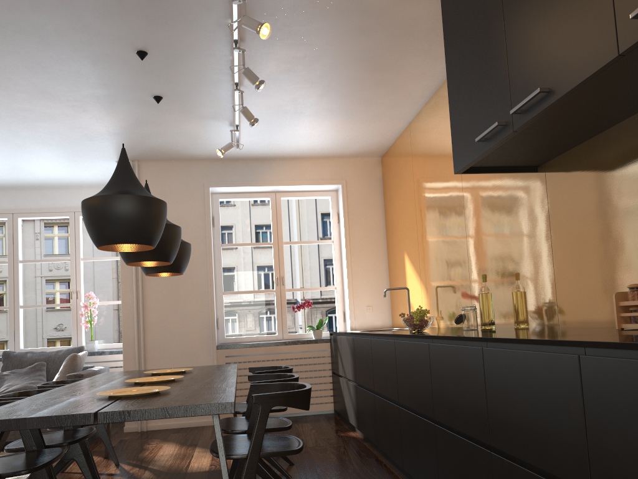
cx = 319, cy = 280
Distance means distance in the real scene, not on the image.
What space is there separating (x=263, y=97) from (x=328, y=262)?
1971 inches

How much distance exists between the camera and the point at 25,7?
3.01 metres

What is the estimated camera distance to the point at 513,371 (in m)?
1.93

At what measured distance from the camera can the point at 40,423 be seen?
7.04 ft

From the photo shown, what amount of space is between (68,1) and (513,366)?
2.92 meters

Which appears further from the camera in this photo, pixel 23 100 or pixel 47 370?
pixel 47 370

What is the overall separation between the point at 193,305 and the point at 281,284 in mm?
996

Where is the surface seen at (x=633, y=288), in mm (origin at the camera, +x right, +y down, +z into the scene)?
(1200, 29, 2104)

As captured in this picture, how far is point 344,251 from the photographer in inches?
238

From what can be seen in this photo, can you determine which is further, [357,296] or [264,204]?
[264,204]

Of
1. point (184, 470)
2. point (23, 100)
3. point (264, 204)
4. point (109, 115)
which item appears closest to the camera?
point (184, 470)

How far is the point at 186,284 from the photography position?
18.9ft

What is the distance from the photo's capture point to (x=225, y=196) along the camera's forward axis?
613cm

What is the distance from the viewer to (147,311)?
18.7 feet

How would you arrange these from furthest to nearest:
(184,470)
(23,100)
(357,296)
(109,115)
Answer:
(357,296)
(109,115)
(23,100)
(184,470)

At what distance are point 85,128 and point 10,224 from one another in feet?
7.79

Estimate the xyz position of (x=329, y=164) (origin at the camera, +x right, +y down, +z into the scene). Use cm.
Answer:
(11, -129, 609)

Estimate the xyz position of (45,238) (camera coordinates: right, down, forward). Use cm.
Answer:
(-2867, -445, 5782)

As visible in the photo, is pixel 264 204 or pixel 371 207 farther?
pixel 264 204

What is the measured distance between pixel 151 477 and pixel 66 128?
304 centimetres

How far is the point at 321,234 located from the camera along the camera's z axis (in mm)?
54833

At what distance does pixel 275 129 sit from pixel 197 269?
170 centimetres

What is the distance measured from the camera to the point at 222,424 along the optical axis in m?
3.29
